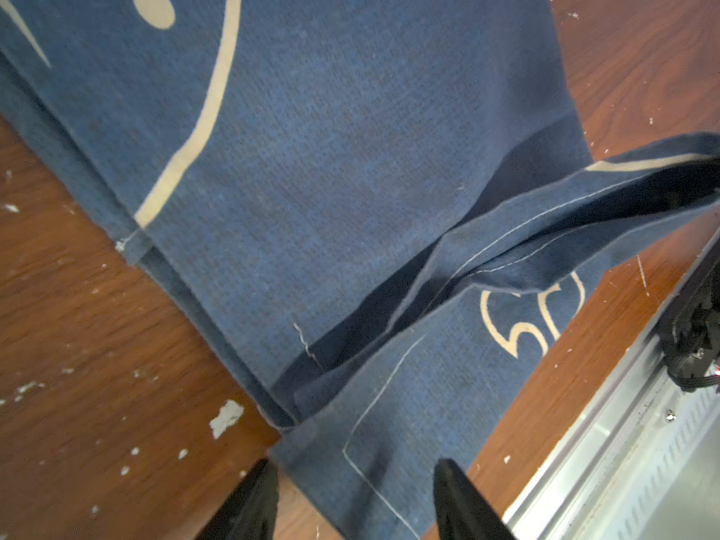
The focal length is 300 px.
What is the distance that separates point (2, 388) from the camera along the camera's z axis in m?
0.083

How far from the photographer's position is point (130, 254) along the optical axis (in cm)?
9.4

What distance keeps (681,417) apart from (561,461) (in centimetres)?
17.0

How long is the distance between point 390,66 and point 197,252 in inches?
3.92

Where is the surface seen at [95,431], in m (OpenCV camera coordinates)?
(-0.084, 0.048, 0.092)

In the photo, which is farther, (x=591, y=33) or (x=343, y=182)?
(x=591, y=33)

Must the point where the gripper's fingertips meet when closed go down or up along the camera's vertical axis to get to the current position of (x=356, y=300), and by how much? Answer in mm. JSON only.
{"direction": "up", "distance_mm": 41}

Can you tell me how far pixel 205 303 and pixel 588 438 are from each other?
26.4cm

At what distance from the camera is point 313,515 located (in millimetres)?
124

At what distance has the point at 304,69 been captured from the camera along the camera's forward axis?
0.108 metres

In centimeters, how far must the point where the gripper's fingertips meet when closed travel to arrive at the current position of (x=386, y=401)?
2.2

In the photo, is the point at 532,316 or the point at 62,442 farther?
the point at 532,316

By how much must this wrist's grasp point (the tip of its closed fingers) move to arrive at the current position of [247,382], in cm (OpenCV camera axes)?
(-3.8, -1.4, 1.3)

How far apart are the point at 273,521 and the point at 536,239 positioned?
0.149 meters

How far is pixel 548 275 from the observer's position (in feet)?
0.465

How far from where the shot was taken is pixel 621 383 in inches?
9.27

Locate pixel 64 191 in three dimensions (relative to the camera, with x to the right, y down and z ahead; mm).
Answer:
(-89, -22, 88)

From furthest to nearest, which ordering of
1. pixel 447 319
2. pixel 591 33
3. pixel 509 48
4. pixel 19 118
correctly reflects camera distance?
pixel 591 33 > pixel 509 48 > pixel 447 319 > pixel 19 118

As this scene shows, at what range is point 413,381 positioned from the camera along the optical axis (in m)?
0.118

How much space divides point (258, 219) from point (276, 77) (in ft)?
0.151

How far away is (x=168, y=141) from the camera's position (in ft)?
0.302

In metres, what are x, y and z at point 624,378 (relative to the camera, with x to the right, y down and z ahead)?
(0.204, 0.079, 0.238)

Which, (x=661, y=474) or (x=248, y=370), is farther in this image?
(x=661, y=474)

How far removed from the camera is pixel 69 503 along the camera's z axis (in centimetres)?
8.9

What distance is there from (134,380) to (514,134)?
0.195 m

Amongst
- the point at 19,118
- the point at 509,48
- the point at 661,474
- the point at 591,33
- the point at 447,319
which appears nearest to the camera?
the point at 19,118

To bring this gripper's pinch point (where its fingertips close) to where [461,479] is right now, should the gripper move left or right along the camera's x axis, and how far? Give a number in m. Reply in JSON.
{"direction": "right", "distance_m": 0.029}
